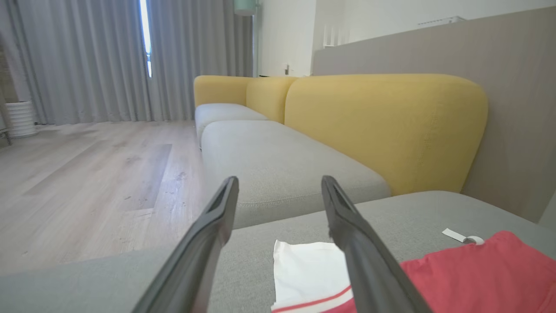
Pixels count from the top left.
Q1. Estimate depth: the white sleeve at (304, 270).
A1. Approximately 11.0 inches

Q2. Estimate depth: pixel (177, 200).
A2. Approximately 44.6 inches

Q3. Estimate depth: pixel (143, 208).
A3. Approximately 41.3 inches

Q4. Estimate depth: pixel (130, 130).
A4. Approximately 98.2 inches

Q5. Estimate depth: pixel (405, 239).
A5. Approximately 13.6 inches

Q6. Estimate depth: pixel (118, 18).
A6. Approximately 101.7 inches

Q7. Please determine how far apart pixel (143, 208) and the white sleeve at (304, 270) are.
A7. Approximately 41.1 inches

